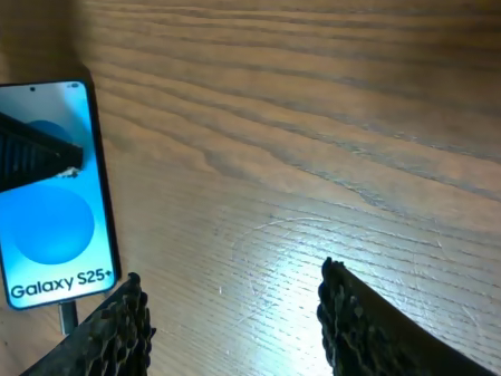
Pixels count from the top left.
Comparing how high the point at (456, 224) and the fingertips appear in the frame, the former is higher.
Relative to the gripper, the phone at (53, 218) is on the left.
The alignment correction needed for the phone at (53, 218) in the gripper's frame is 12.3 cm to the left and 6.7 cm down.
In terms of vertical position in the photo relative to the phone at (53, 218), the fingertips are further down.
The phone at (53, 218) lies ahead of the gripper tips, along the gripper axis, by 15.1 cm.
